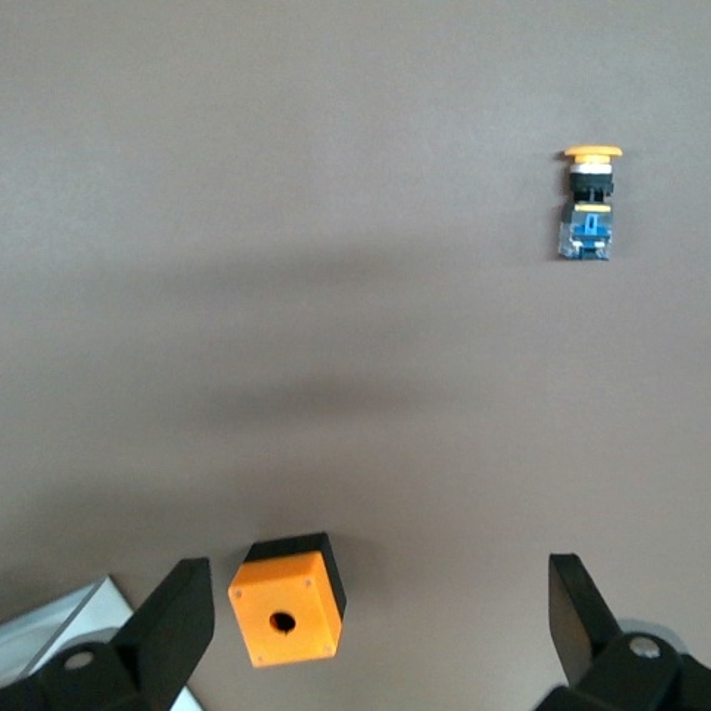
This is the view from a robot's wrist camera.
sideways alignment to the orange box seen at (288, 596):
Left by 9.0 cm
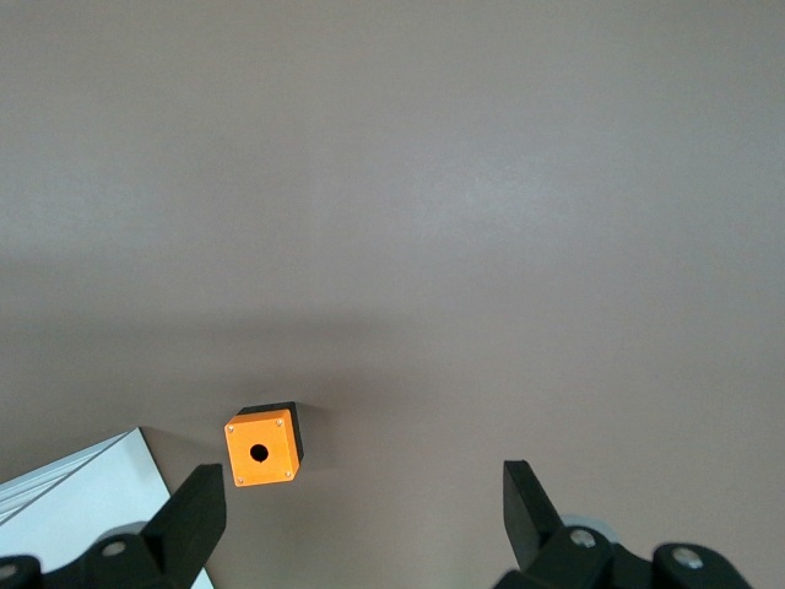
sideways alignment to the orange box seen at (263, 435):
Left by 14.1 cm
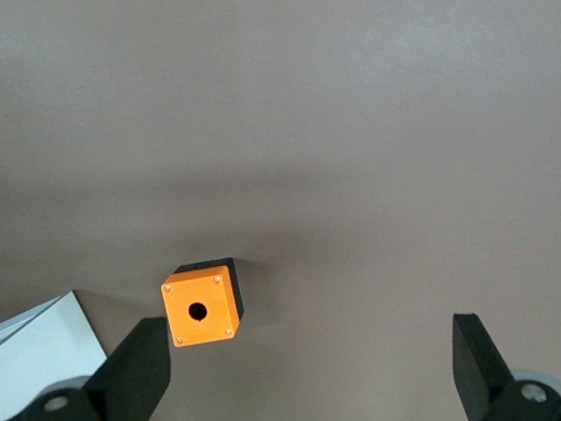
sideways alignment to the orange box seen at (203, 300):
Left by 14.6 cm
